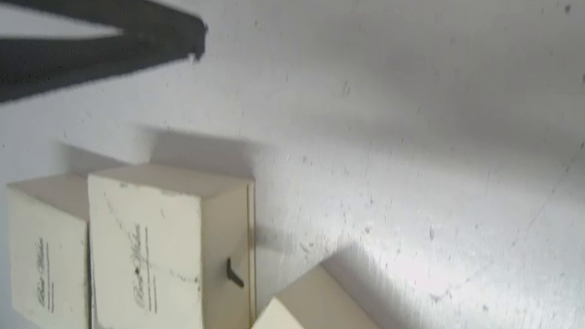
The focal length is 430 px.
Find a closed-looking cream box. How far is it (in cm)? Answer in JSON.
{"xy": [172, 218], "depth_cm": 18.8}
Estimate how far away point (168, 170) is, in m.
0.220
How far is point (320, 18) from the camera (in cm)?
18.3
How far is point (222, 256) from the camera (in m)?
0.196
